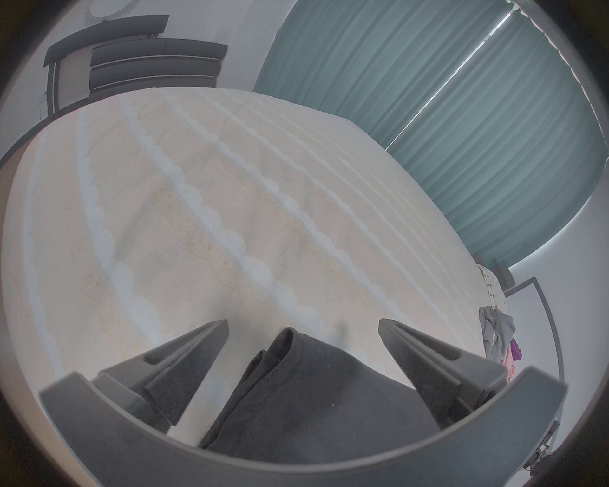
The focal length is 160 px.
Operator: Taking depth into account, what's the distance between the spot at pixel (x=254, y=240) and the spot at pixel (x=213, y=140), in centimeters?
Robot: 15.8
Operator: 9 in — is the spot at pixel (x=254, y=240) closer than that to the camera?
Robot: yes
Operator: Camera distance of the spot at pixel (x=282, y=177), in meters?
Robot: 0.195
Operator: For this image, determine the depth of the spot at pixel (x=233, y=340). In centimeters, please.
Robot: 8.8
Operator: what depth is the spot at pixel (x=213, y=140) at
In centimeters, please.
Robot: 17.5
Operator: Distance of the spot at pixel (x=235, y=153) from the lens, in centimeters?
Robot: 17.9
